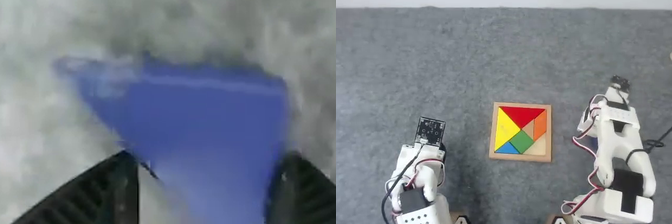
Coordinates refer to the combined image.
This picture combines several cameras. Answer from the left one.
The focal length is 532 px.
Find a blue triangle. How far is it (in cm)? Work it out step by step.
Position in the image: (200, 120)
Edge pixels: (151, 172), (265, 72)
Span in the image = √((265 − 151)² + (172 − 72)²) = 152 px
Real span ≈ 3.5 cm
Distance from the camera = focal length × real span / span in the image = 532 × 3.5 / 152 = 12.2 cm
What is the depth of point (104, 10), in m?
0.115
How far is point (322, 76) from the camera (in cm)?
11.7
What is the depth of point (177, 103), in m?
0.117
